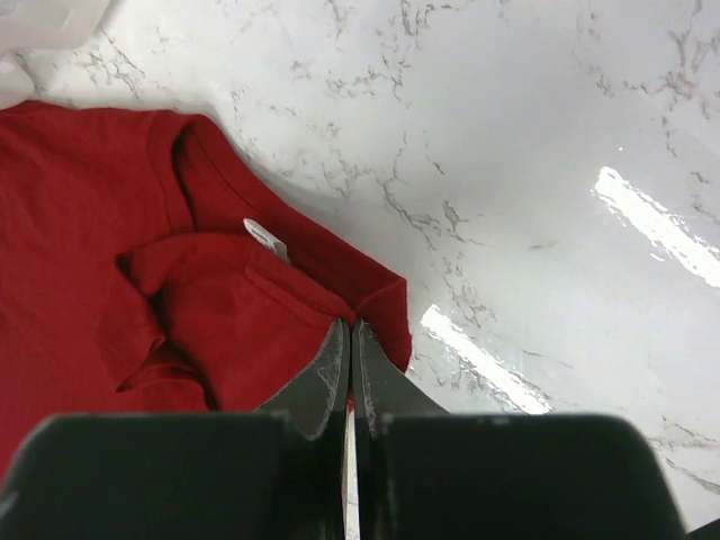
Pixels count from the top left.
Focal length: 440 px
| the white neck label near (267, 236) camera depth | 22.2 centimetres. |
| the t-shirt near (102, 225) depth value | 28.1 centimetres. |
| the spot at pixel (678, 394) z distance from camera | 18.0 centimetres. |
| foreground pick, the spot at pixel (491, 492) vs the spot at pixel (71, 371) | The spot at pixel (491, 492). |
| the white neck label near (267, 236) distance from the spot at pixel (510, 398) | 14.2 centimetres. |
